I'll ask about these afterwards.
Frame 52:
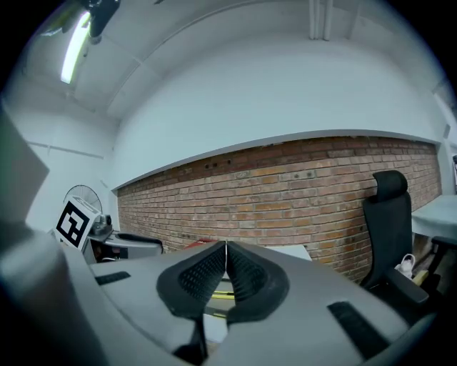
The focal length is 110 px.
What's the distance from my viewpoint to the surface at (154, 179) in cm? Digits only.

108.3

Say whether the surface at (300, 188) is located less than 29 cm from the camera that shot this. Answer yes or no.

No

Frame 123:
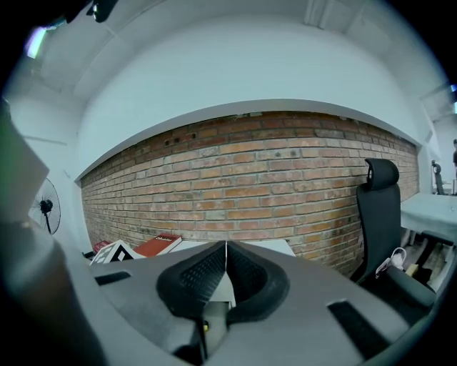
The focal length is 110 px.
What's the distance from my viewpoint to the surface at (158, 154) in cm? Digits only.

60.1

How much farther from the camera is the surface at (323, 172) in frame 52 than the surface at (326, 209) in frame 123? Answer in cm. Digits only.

8.4

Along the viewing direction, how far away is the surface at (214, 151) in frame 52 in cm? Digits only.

68.2

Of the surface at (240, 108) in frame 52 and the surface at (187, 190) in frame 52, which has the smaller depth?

surface at (240, 108) in frame 52

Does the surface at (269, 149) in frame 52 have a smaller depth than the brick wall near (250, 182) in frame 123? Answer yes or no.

No

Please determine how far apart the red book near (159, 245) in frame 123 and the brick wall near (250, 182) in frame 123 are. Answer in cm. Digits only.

56.2

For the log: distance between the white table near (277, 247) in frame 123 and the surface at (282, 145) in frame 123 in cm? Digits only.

49.5

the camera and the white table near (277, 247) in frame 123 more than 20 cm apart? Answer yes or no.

Yes

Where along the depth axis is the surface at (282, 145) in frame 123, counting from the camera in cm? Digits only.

49.0

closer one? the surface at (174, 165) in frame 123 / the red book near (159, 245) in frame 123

red book near (159, 245) in frame 123

